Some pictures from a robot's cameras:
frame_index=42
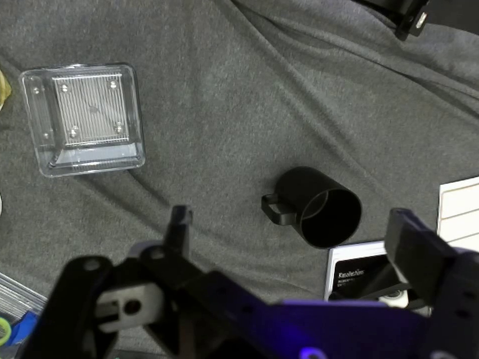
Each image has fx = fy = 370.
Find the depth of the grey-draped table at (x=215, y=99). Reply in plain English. Roughly 47.2 cm from the viewpoint.
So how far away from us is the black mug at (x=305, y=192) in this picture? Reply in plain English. The camera is 47.0 cm from the black mug at (x=305, y=192).
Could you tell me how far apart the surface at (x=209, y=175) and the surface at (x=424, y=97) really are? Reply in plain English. About 33.6 cm apart.
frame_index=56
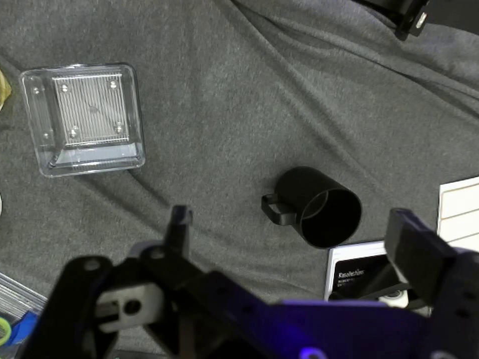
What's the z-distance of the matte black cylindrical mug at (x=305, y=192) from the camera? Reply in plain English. Depth: 47.2 cm.
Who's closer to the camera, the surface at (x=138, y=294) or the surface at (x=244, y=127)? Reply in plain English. The surface at (x=138, y=294) is nearer.
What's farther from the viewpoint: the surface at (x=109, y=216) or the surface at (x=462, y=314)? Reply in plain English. That would be the surface at (x=109, y=216).
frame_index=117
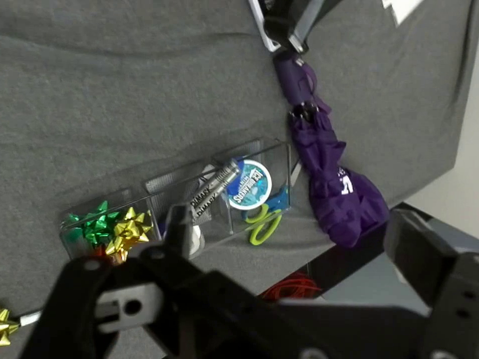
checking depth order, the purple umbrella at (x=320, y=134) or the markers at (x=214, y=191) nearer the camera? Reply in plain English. That's the markers.
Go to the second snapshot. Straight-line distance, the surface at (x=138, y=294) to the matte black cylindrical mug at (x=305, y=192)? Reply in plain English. Roughly 38.1 cm.
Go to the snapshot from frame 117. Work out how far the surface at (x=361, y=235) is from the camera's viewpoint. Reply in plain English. It's about 87.4 cm away.
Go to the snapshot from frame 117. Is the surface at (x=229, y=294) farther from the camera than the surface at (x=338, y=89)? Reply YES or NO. NO
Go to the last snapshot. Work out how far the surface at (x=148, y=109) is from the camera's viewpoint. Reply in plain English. The depth is 46.7 cm.
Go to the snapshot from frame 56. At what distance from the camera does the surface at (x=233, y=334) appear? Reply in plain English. Maybe 7.8 cm.
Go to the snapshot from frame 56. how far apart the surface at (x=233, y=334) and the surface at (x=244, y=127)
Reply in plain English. Approximately 42.9 cm.
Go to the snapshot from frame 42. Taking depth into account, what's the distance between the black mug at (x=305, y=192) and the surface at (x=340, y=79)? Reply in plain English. 16.7 cm
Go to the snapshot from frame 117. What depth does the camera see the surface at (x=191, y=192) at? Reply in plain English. I'd say 55.2 cm.
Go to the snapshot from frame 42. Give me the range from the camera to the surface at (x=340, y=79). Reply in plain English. It's roughly 50.7 cm from the lens.
